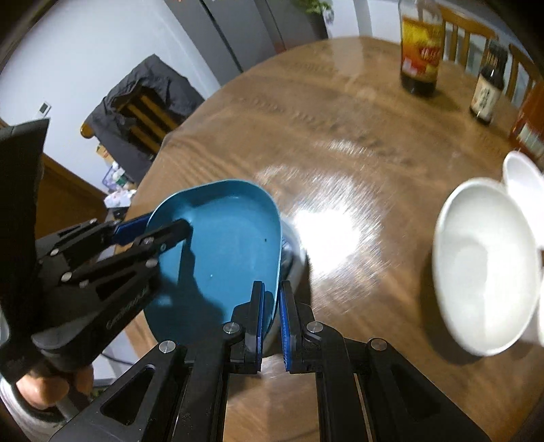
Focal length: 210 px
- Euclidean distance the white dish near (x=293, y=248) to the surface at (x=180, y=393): 13 cm.
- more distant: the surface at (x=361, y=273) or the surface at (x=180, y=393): The surface at (x=361, y=273).
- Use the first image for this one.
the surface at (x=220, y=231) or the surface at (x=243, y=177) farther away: The surface at (x=243, y=177).
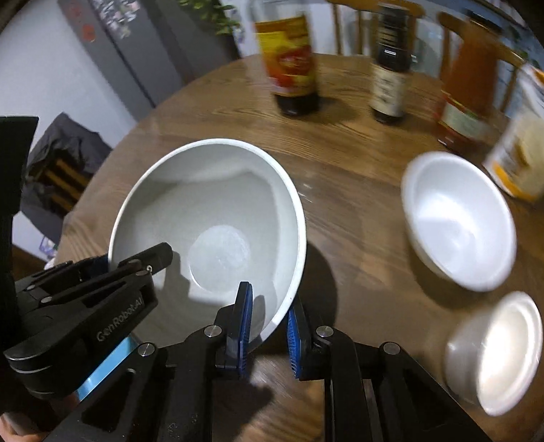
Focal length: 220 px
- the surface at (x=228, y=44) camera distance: 99 cm.
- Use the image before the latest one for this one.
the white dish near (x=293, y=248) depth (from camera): 16 cm.
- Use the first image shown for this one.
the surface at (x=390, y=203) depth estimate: 18 cm.
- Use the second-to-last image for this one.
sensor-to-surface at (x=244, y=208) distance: 16 cm.
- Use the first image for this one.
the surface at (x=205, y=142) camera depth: 31 cm.
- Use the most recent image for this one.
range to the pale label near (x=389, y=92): 19 cm.
